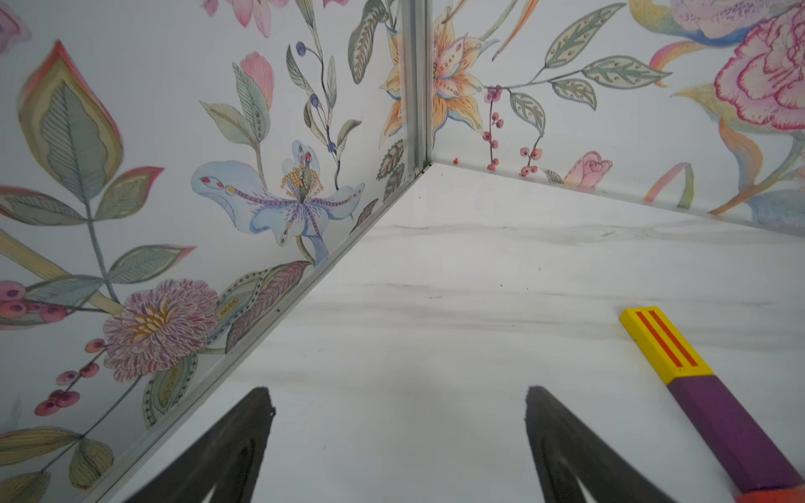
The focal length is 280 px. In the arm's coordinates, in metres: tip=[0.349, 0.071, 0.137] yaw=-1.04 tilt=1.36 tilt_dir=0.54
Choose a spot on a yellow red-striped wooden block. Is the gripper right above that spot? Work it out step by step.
Yellow red-striped wooden block: at (664, 343)
Where the gripper would land: (411, 498)
Offset right in the picture ≈ 0.200 m
Offset up in the picture ≈ 0.081 m
Picture right, in the arm's axes = (cos(yaw), sin(yaw)) = (cos(-1.04), sin(-1.04)) = (0.506, -0.862)
Picture up, in the arm's axes = (-sin(yaw), cos(yaw)) = (0.862, 0.506)
Move = offset right × picture right + offset up × picture up = 0.200 × (0.506, -0.862) + 0.081 × (0.862, 0.506) = (0.171, -0.131) m
Goal = tip + move = (0.349, 0.071) + (0.171, -0.131) = (0.520, -0.060) m
Distance to move = √(0.171² + (-0.131)²) = 0.215 m
Lined up (within 0.02 m)? 0.215 ≥ 0.02, so no
